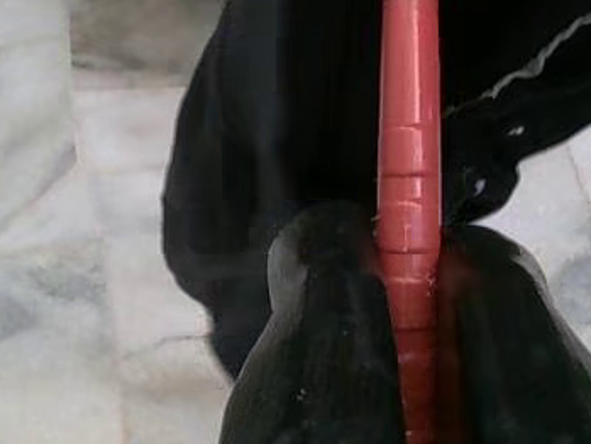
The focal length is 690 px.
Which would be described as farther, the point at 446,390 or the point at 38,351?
the point at 38,351

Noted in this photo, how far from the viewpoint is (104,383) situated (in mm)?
782

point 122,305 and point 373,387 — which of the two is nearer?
point 373,387

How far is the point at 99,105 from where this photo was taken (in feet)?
3.030

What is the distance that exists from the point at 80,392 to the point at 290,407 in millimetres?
773

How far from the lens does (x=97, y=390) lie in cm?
77.8

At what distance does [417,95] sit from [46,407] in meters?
0.775

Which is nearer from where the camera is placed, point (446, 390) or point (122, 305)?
point (446, 390)

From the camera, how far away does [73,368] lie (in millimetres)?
788

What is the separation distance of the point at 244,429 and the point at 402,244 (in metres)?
0.030

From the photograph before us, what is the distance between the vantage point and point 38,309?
2.679 ft

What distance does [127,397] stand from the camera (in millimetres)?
775

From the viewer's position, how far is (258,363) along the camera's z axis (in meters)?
0.068

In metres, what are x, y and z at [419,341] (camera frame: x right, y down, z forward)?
(0.015, 0.014, 0.080)

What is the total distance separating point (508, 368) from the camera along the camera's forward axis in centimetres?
6.3

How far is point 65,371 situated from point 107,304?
0.281 ft

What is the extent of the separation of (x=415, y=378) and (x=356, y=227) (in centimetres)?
2.0

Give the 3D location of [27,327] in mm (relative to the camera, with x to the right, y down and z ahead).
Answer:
(-305, 120, 808)

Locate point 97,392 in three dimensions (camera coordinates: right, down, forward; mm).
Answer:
(-217, 186, 778)

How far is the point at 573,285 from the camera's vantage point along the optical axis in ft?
2.728
